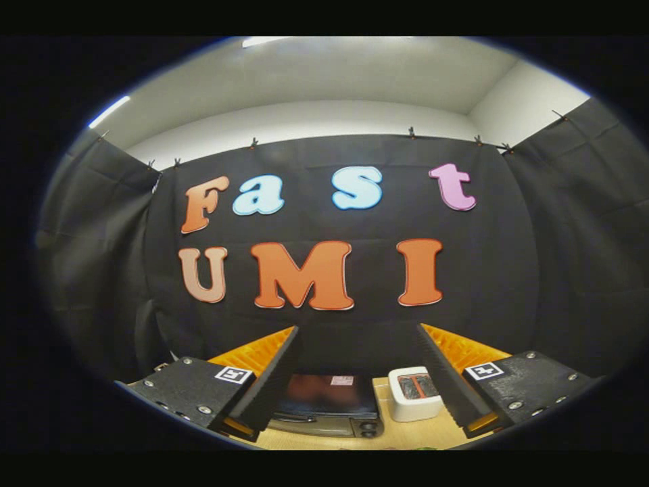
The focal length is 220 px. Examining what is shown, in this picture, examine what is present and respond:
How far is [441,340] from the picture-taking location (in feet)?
0.35

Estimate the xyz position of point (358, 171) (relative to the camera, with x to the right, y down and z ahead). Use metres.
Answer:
(0.121, -0.313, 0.790)

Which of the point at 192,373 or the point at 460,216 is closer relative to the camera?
the point at 192,373

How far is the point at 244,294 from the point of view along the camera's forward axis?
2.470 ft

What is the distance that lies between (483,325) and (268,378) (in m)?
0.85

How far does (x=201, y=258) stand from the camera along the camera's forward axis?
809 millimetres

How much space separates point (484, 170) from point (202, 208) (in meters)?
1.25

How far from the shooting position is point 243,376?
74 millimetres

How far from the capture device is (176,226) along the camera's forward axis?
0.86 m

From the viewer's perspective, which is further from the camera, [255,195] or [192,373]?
[255,195]

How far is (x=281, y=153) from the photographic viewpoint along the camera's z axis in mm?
858

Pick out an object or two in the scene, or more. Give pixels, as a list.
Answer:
- small white box (416, 393)
- wooden table (406, 436)
- toaster oven (325, 406)

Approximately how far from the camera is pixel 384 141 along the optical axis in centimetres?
82.2

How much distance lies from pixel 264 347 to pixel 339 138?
3.090 ft

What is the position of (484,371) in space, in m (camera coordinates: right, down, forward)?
(0.063, 0.060, 0.057)

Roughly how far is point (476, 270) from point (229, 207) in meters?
0.99

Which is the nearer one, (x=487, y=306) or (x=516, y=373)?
(x=516, y=373)

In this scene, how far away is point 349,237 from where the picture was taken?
0.74m
